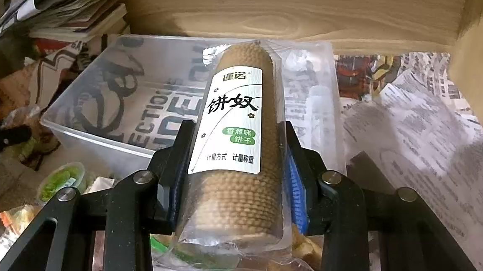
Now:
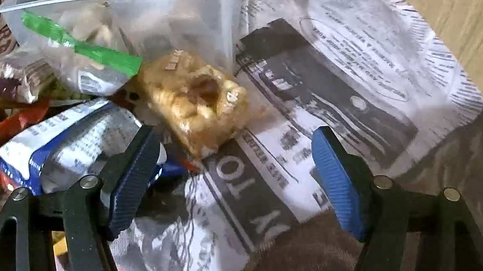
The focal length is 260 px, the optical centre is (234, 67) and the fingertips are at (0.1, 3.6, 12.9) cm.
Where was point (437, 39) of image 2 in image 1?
out of view
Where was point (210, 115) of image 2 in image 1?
out of view
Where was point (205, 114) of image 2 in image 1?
out of view
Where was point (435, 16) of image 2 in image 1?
out of view
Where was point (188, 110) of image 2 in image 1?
out of view
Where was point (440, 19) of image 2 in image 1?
out of view
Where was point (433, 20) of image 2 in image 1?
out of view
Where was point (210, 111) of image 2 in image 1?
out of view
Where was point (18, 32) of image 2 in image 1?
[68, 143]
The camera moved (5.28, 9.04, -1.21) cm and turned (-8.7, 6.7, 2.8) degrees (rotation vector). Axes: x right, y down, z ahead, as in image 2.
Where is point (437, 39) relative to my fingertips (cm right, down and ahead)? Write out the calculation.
In image 1: out of view, so can't triangulate
Depth ≈ 21.5 cm
Right of the camera ≈ 21.7 cm
Down from the camera ≈ -3.1 cm
Offset = (right, down, depth) - fingertips = (21.7, -3.1, 21.5) - (0.1, 3.6, 12.9) = (21.6, -6.7, 8.6) cm
Between the fingers? no
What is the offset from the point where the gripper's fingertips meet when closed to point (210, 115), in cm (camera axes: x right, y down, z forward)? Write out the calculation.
In image 1: out of view, so can't triangulate
Depth ≈ 13.5 cm
Right of the camera = (x - centre x) × depth / focal length = (210 - 234) × 13.5 / 260 = -1.2 cm
Down from the camera = (y - centre y) × depth / focal length = (115 - 67) × 13.5 / 260 = 2.5 cm
Offset = (right, down, depth) - fingertips = (-1.2, 2.5, 13.5) - (0.1, 3.6, 12.9) = (-1.3, -1.1, 0.6) cm
Between the fingers? maybe
